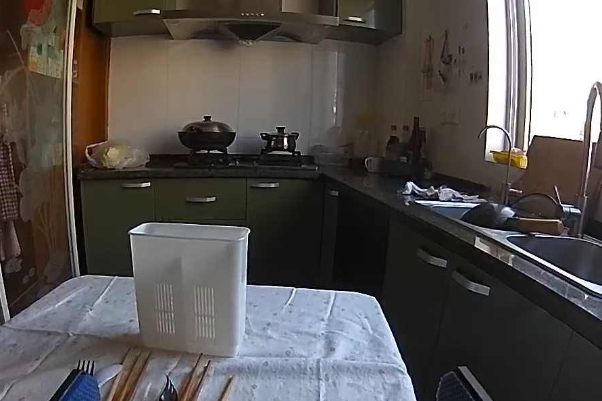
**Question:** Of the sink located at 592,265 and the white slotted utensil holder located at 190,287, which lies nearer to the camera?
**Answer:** the white slotted utensil holder

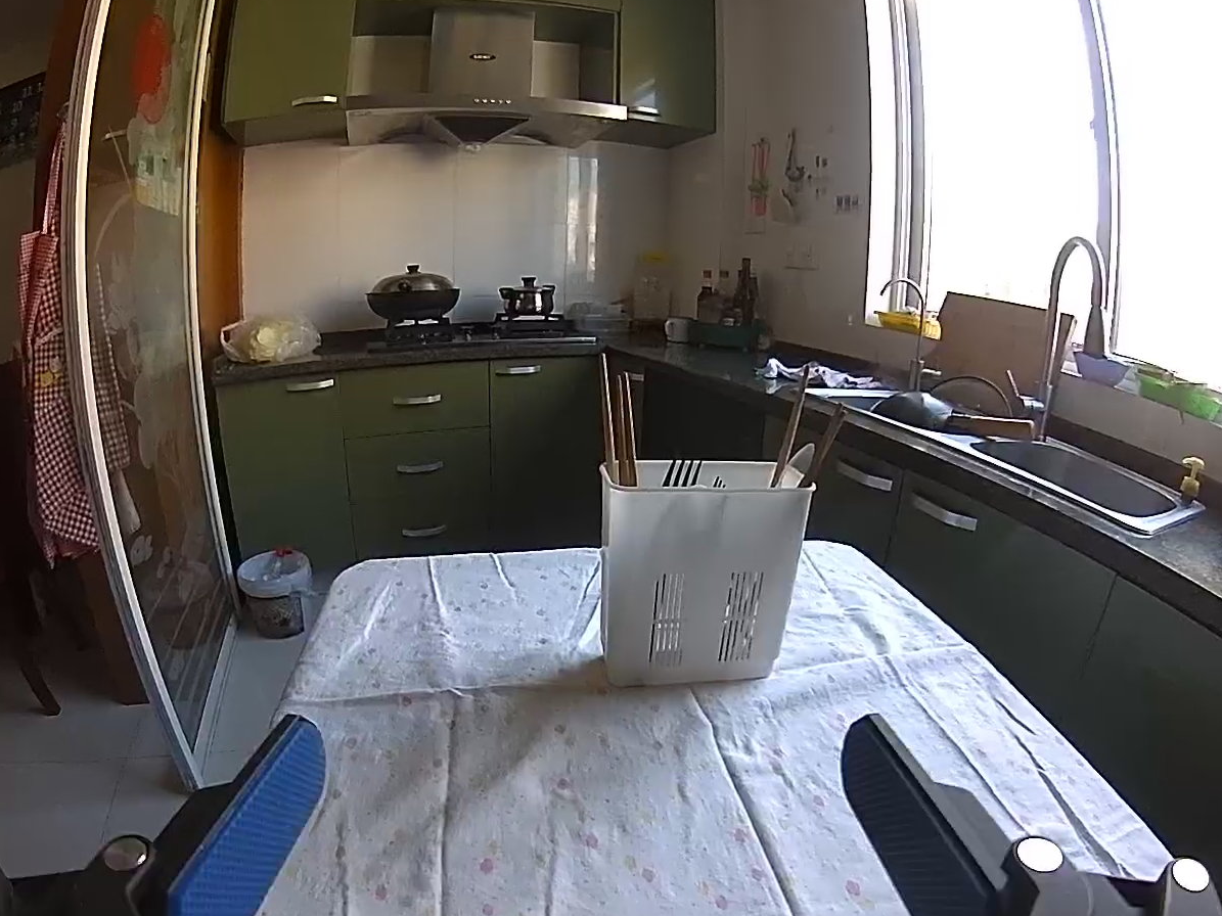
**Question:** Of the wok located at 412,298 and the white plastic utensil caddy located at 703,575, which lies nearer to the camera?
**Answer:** the white plastic utensil caddy

